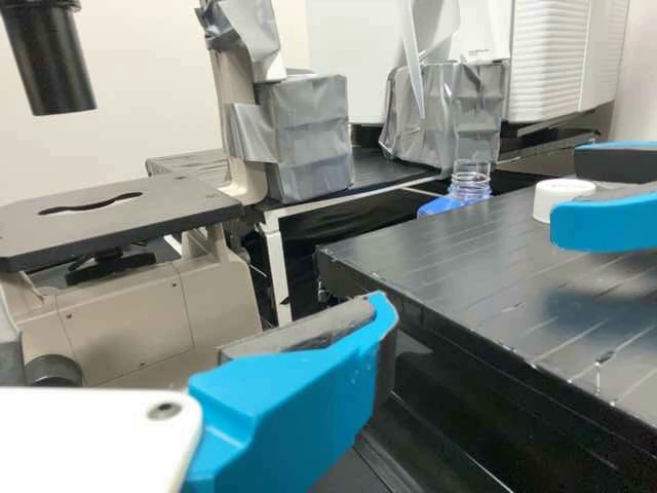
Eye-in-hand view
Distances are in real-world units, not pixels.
- what is distance between the spot at (x=152, y=115) and the spot at (x=457, y=476)
Tell me briefly.
- ~91.7 centimeters
- Where along the depth axis is the spot at (x=101, y=257), counting from the camera? Tell me briefly.
- Roughly 37.7 centimeters.
- I wonder if the spot at (x=73, y=244) is further away from the camera than the spot at (x=148, y=142). Yes or no?
- no
- Depth reading at the spot at (x=510, y=219)? Tell me briefly.
- About 34.0 centimeters.
- How far is the spot at (x=101, y=257) to the spot at (x=73, y=244)? Tell me briefly.
- Looks like 8.2 centimeters.
